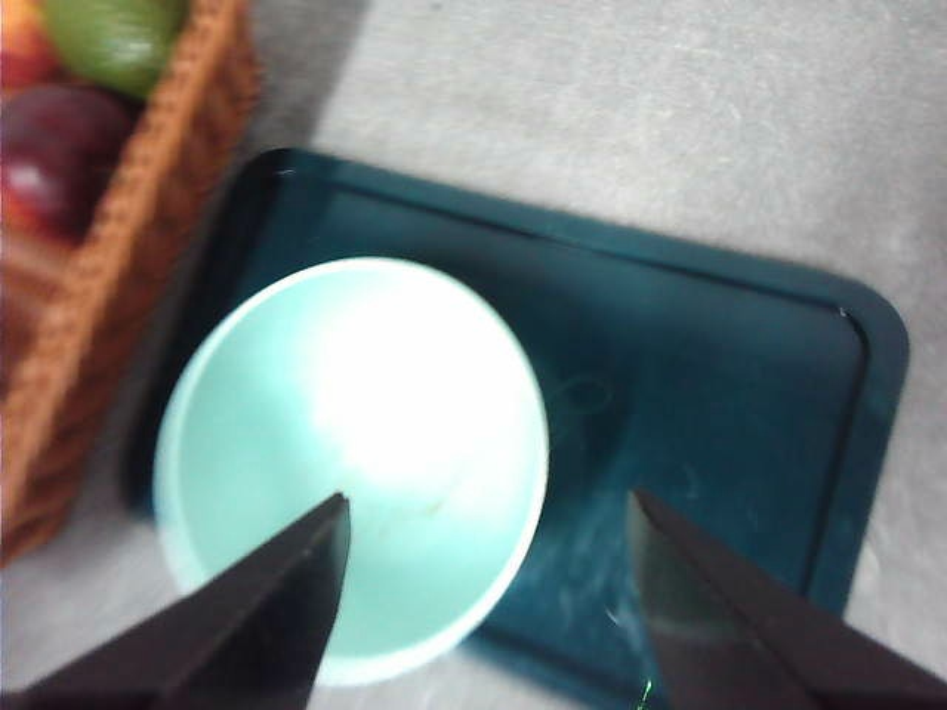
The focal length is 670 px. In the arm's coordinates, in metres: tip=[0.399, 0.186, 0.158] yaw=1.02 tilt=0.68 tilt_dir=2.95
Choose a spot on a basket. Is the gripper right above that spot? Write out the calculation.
Basket: at (64, 380)
Going straight down, the gripper lands at: (577, 521)
Gap right in the image: about -0.166 m
Gap up in the image: about 0.045 m
Image right, in the arm's axes = (cos(yaw), sin(yaw)) = (cos(1.02), sin(1.02)) = (0.523, 0.852)
Image up, in the arm's axes = (-sin(yaw), cos(yaw)) = (-0.852, 0.523)
Move = gap right * image right + gap up * image up = -0.166 * (0.523, 0.852) + 0.045 * (-0.852, 0.523) = (-0.125, -0.118) m
New position = tip + move = (0.399, 0.186) + (-0.125, -0.118) = (0.274, 0.068) m
Distance to move = sqrt((-0.125)^2 + (-0.118)^2) = 0.172 m
Lined up (within 0.02 m)? 0.172 >= 0.02, so no
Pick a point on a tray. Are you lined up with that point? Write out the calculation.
Tray: at (721, 380)
Going straight down, the gripper lands at: (577, 521)
Gap right in the image: about 0.051 m
Gap up in the image: about 0.049 m
Image right, in the arm's axes = (cos(yaw), sin(yaw)) = (cos(1.02), sin(1.02)) = (0.523, 0.852)
Image up, in the arm's axes = (-sin(yaw), cos(yaw)) = (-0.852, 0.523)
Move = gap right * image right + gap up * image up = 0.051 * (0.523, 0.852) + 0.049 * (-0.852, 0.523) = (-0.015, 0.069) m
New position = tip + move = (0.399, 0.186) + (-0.015, 0.069) = (0.384, 0.255) m
Distance to move = sqrt((-0.015)^2 + 0.069^2) = 0.071 m
Lined up (within 0.02 m)? 0.071 >= 0.02, so no
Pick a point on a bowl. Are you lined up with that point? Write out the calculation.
Bowl: at (366, 377)
Going straight down, the gripper lands at: (577, 521)
Gap right in the image: about -0.079 m
Gap up in the image: about 0.052 m
Image right, in the arm's axes = (cos(yaw), sin(yaw)) = (cos(1.02), sin(1.02)) = (0.523, 0.852)
Image up, in the arm's axes = (-sin(yaw), cos(yaw)) = (-0.852, 0.523)
Move = gap right * image right + gap up * image up = -0.079 * (0.523, 0.852) + 0.052 * (-0.852, 0.523) = (-0.086, -0.040) m
New position = tip + move = (0.399, 0.186) + (-0.086, -0.040) = (0.313, 0.146) m
Distance to move = sqrt((-0.086)^2 + (-0.040)^2) = 0.095 m
Lined up (within 0.02 m)? 0.095 >= 0.02, so no
